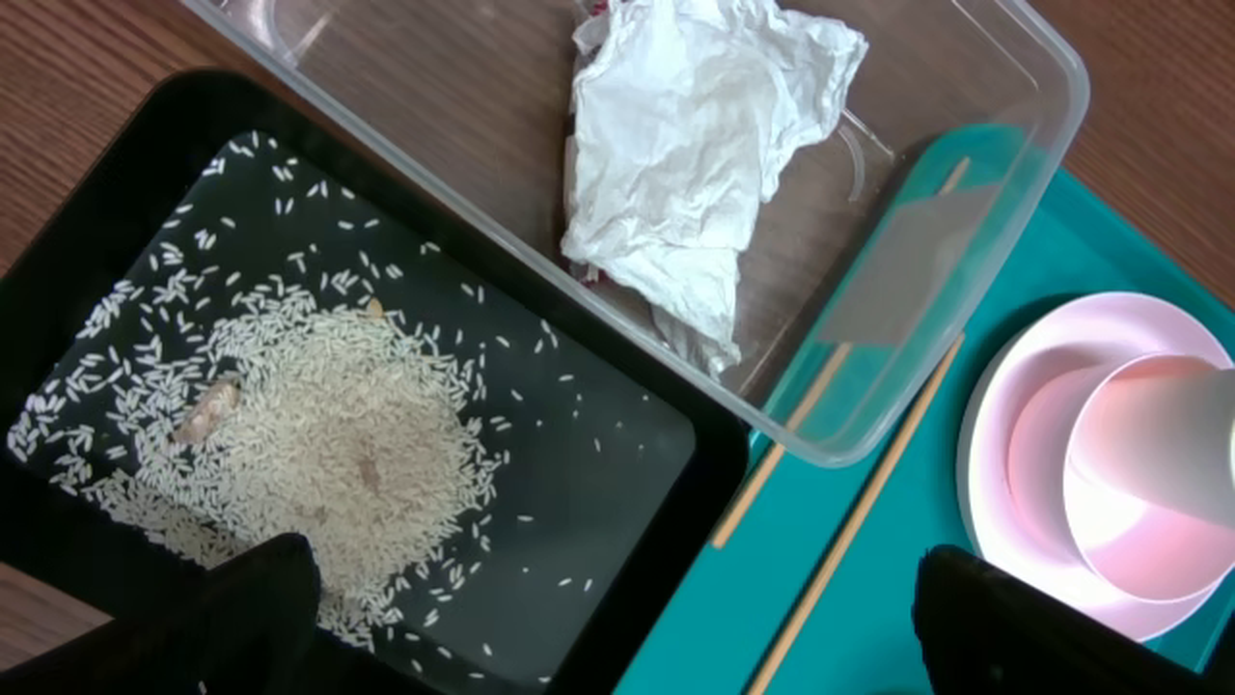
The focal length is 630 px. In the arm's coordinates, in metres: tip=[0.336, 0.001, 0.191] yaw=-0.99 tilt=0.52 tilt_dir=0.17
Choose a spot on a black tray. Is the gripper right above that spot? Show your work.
Black tray: pixel (91, 556)
Going straight down, the gripper lands at: (527, 428)
Error right in the picture ≈ -0.168 m
Error up in the picture ≈ -0.046 m
Picture right, in the arm's axes = (cos(yaw), sin(yaw)) = (cos(-0.99), sin(-0.99)) = (0.549, -0.836)
Picture up, in the arm's axes = (-sin(yaw), cos(yaw)) = (0.836, 0.549)
Move = error right · picture right + error up · picture up = -0.168 · (0.549, -0.836) + (-0.046) · (0.836, 0.549) = (-0.131, 0.115) m
Target = tip + move = (0.336, 0.001) + (-0.131, 0.115) = (0.205, 0.116) m
Length of the move = √((-0.131)² + 0.115²) = 0.174 m
Lined up (within 0.02 m)? 0.174 ≥ 0.02, so no
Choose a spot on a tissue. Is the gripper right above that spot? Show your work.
Tissue: pixel (714, 80)
Going straight down, the gripper lands at: (527, 428)
Error right in the picture ≈ 0.071 m
Error up in the picture ≈ 0.146 m
Picture right, in the arm's axes = (cos(yaw), sin(yaw)) = (cos(-0.99), sin(-0.99)) = (0.549, -0.836)
Picture up, in the arm's axes = (-sin(yaw), cos(yaw)) = (0.836, 0.549)
Move = error right · picture right + error up · picture up = 0.071 · (0.549, -0.836) + 0.146 · (0.836, 0.549) = (0.161, 0.021) m
Target = tip + move = (0.336, 0.001) + (0.161, 0.021) = (0.497, 0.022) m
Length of the move = √(0.161² + 0.021²) = 0.162 m
Lined up (within 0.02 m)? 0.162 ≥ 0.02, so no
